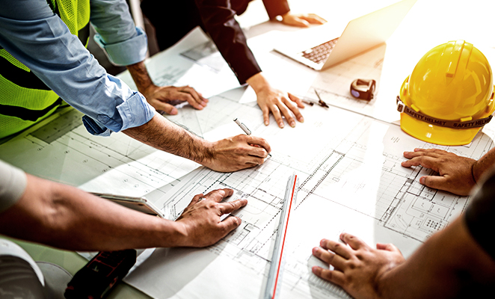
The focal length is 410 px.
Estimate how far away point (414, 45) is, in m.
1.235
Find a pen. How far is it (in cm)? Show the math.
Position in the image: (245, 129)
Edges: (234, 118), (271, 156)
Apparent size = √((271 − 234)² + (156 − 118)²) = 53 px
Real size ≈ 12.0 cm
Depth = focal length × real size / apparent size = 410 × 12.0 / 53 = 92.8 cm
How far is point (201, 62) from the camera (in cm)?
125.6
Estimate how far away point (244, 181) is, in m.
0.871
